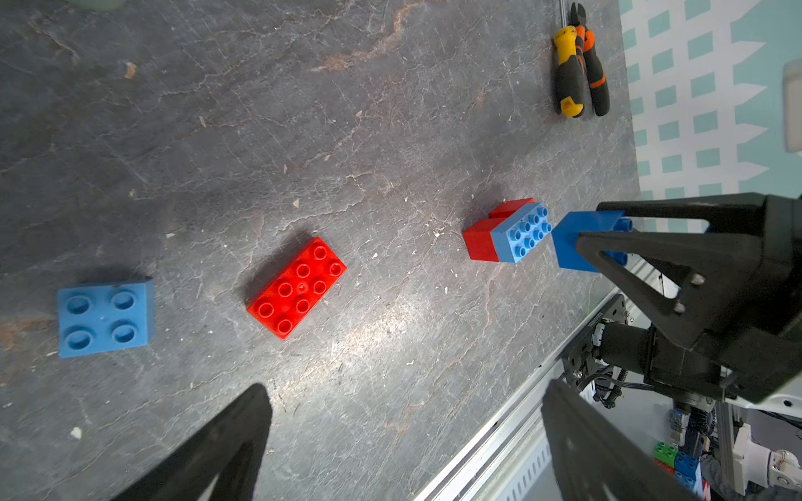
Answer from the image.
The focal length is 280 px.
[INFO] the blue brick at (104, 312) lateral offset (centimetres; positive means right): -15.3
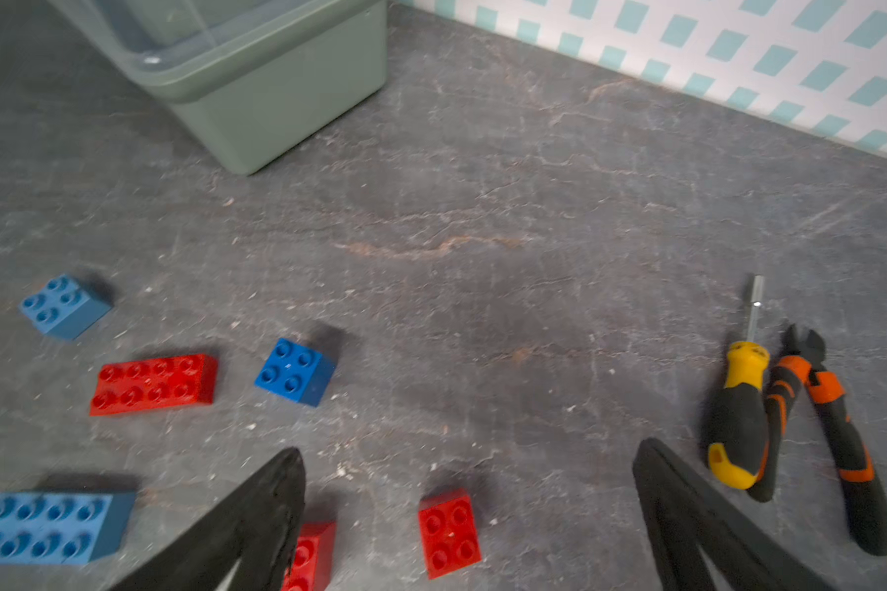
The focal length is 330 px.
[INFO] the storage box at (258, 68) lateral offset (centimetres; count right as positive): -15.9
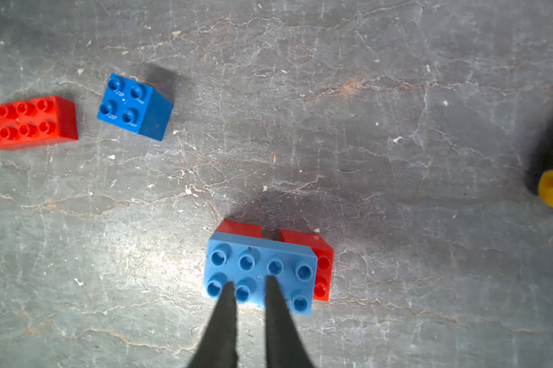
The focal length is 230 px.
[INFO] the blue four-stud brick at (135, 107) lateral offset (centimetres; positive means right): -8.0
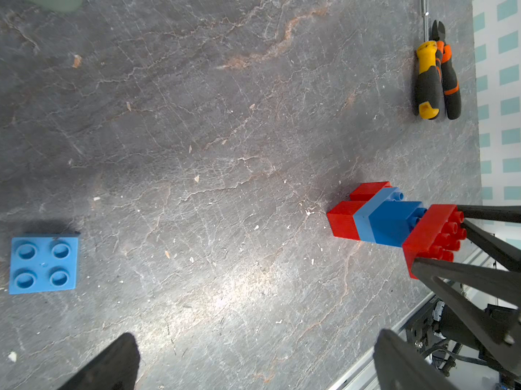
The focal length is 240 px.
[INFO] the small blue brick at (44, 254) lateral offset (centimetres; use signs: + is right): -12.9
